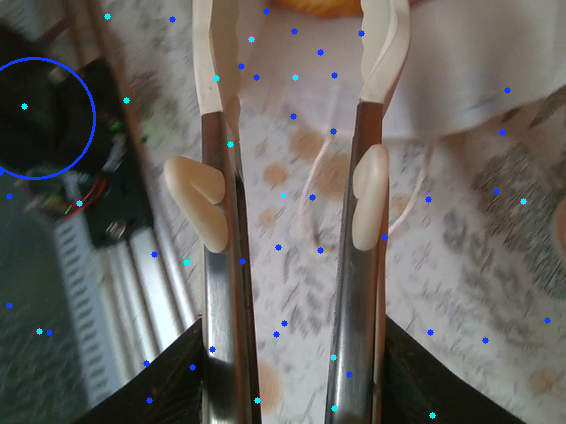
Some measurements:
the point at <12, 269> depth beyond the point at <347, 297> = 29.1 centimeters
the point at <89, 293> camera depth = 33.2 centimeters
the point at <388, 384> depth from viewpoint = 7.8 centimeters
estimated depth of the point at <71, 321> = 33.3 centimeters
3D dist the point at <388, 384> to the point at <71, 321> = 35.1 centimeters
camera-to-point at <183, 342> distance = 7.9 centimeters
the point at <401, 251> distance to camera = 25.5 centimeters
